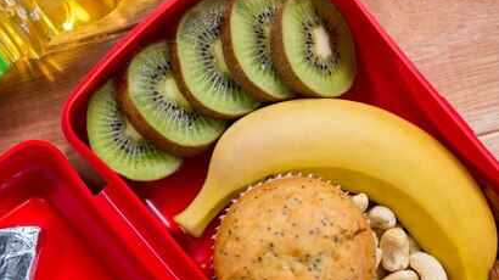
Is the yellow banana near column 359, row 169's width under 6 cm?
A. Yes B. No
A
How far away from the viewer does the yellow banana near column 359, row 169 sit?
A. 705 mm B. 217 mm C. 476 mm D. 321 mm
C
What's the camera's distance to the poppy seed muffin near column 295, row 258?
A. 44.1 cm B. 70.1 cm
A
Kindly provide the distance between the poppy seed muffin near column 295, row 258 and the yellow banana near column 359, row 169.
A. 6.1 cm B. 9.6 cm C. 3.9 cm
A
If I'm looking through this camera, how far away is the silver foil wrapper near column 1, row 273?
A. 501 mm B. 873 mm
A
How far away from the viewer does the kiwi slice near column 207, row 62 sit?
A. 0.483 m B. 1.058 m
A
